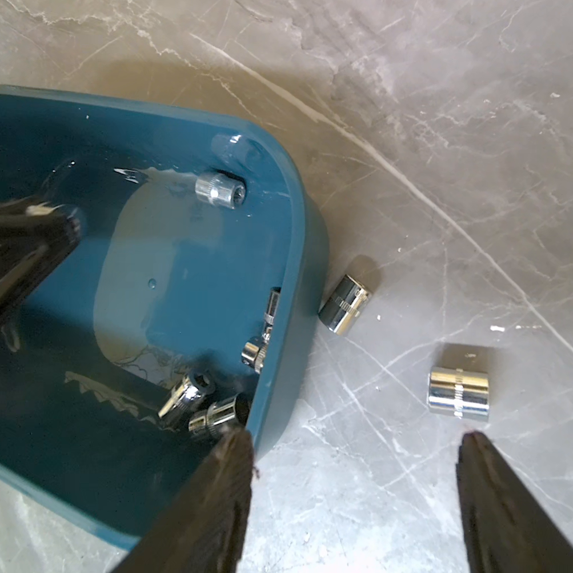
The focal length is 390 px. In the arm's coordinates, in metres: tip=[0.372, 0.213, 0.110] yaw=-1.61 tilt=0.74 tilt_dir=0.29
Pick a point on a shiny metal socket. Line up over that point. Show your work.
Shiny metal socket: pixel (456, 387)
Going straight down, the gripper lands at: (404, 392)
Offset right in the picture ≈ 0.026 m
Offset up in the picture ≈ 0.005 m
Picture right, in the arm's axes = (cos(yaw), sin(yaw)) = (cos(-1.61), sin(-1.61)) = (-0.039, -0.999)
Picture up, in the arm's axes = (-sin(yaw), cos(yaw)) = (0.999, -0.039)
Move = offset right × picture right + offset up × picture up = 0.026 × (-0.039, -0.999) + 0.005 × (0.999, -0.039) = (0.004, -0.026) m
Target = tip + move = (0.372, 0.213) + (0.004, -0.026) = (0.376, 0.187) m
Length of the move = √(0.004² + (-0.026)²) = 0.026 m
Lined up before the move (within 0.02 m)? 0.026 ≥ 0.02, so no
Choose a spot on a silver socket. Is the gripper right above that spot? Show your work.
Silver socket: pixel (219, 189)
Going straight down, the gripper lands at: (404, 392)
Offset right in the picture ≈ -0.099 m
Offset up in the picture ≈ 0.100 m
Picture right, in the arm's axes = (cos(yaw), sin(yaw)) = (cos(-1.61), sin(-1.61)) = (-0.039, -0.999)
Picture up, in the arm's axes = (-sin(yaw), cos(yaw)) = (0.999, -0.039)
Move = offset right × picture right + offset up × picture up = -0.099 × (-0.039, -0.999) + 0.100 × (0.999, -0.039) = (0.104, 0.095) m
Target = tip + move = (0.372, 0.213) + (0.104, 0.095) = (0.476, 0.308) m
Length of the move = √(0.104² + 0.095²) = 0.141 m
Lined up (within 0.02 m)? 0.141 ≥ 0.02, so no
